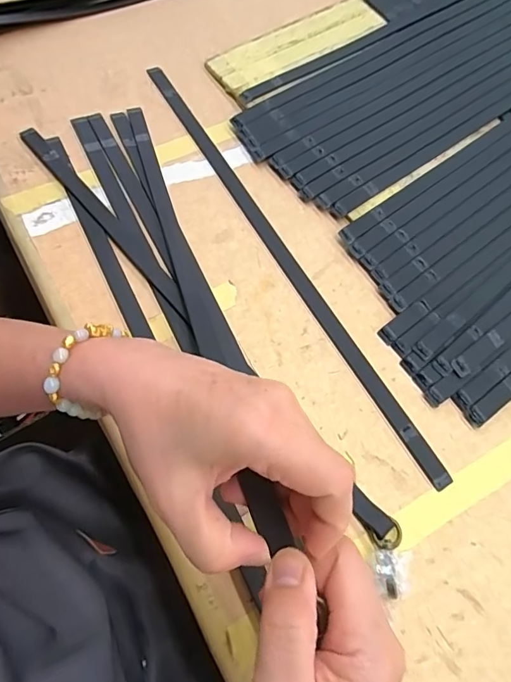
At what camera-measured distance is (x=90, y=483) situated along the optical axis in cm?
46.7

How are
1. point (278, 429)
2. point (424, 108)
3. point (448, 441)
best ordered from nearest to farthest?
point (278, 429) → point (448, 441) → point (424, 108)

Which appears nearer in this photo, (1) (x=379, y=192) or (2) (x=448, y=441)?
(2) (x=448, y=441)

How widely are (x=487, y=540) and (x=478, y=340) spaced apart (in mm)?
155

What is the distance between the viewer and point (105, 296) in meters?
0.381

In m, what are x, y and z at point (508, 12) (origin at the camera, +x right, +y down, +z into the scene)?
(0.321, -0.416, 0.545)

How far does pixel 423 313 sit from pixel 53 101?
436 millimetres

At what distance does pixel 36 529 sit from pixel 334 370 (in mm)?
275

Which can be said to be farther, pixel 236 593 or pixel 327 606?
pixel 236 593

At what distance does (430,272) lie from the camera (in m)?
0.405

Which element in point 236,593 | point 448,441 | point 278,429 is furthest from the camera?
point 448,441

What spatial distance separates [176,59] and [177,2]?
123 millimetres

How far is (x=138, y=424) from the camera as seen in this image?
216 millimetres

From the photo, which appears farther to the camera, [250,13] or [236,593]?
[250,13]

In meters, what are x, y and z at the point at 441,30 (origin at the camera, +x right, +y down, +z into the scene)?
(0.229, -0.383, 0.532)

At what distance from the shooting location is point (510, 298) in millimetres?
393

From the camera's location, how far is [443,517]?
335mm

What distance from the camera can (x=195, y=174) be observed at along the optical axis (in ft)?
1.447

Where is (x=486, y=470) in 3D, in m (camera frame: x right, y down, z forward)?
(0.180, 0.100, 0.350)

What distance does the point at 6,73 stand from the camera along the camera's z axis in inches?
18.44

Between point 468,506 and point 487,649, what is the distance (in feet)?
0.292

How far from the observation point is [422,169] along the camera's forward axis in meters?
0.454

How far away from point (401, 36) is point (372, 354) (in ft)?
1.357
